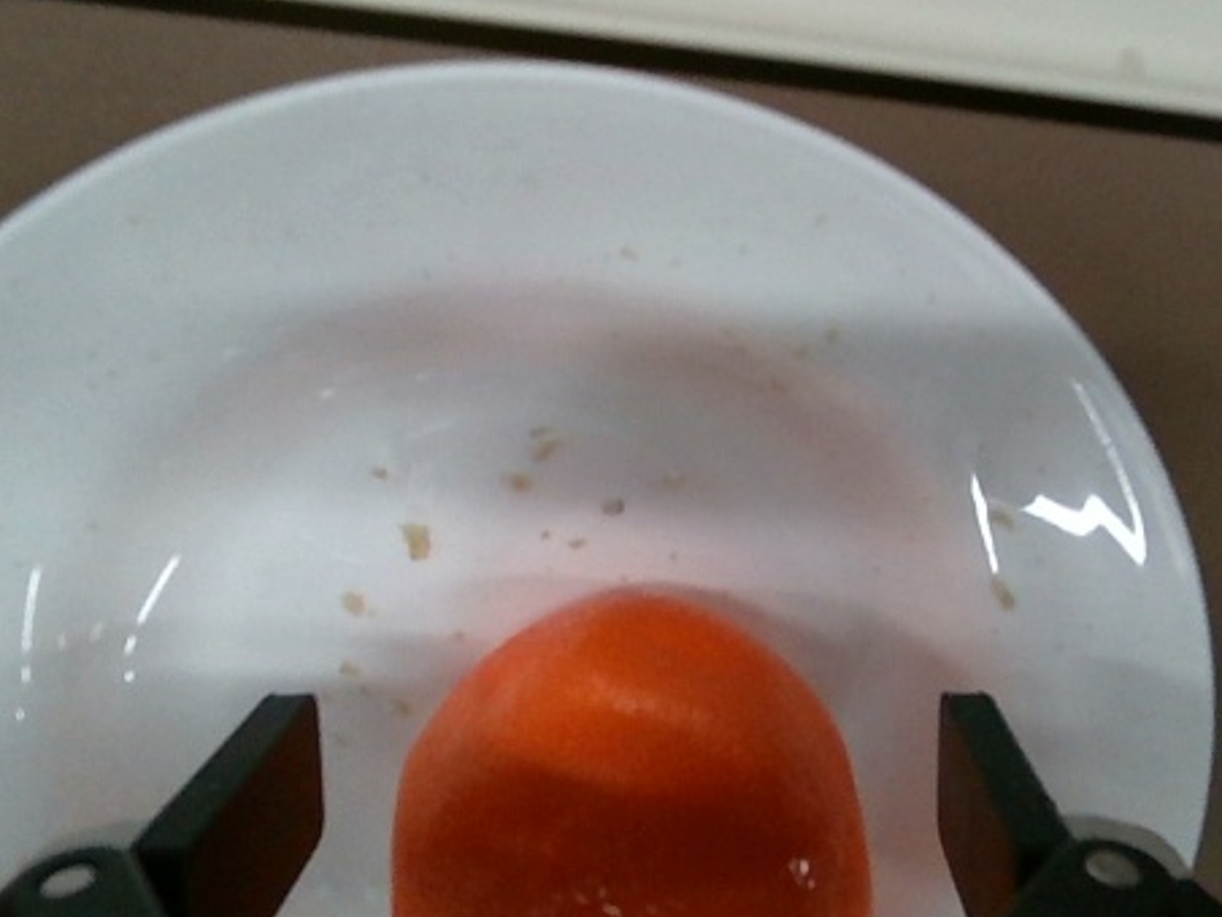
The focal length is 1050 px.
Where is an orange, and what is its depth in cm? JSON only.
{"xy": [625, 785], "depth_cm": 14.2}
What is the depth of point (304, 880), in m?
0.187
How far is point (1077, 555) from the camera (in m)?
0.182
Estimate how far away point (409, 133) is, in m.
0.151
